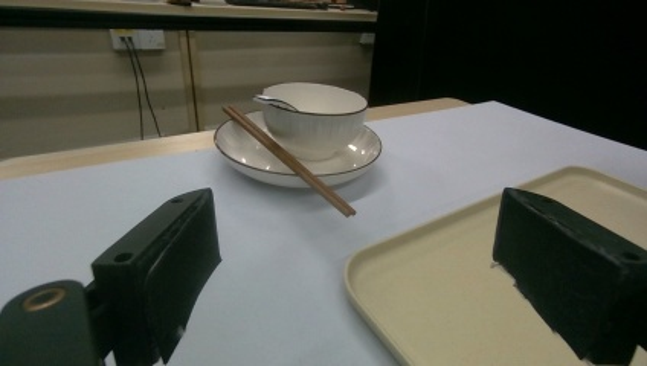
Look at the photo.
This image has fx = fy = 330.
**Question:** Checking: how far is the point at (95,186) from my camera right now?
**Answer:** 30.5 cm.

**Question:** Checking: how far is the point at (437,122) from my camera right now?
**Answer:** 54.0 cm.

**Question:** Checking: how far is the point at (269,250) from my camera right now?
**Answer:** 25.4 cm.

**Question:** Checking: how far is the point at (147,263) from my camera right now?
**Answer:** 6.2 cm.

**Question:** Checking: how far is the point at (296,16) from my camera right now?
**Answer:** 137.8 cm.

